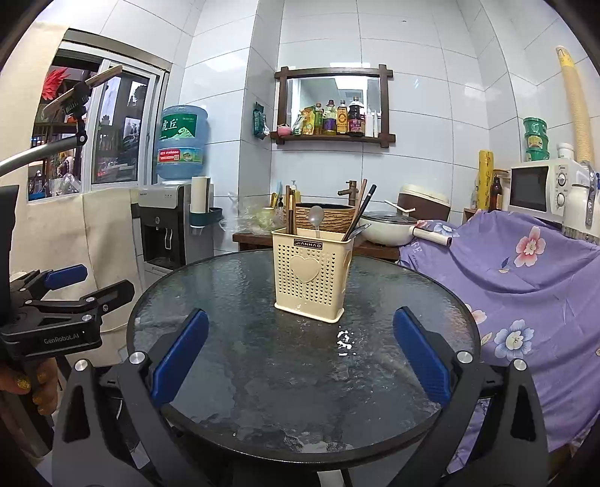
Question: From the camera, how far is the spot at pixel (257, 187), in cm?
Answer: ~135.7 cm

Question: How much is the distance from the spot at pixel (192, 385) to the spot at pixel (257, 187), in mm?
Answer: ~1242 mm

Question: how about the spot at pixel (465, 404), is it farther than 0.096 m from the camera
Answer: nope

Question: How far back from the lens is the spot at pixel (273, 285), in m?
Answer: ~0.568 m

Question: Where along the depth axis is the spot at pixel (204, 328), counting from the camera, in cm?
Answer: ~11.0 cm

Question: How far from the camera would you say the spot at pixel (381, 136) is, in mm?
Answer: ~1203 mm

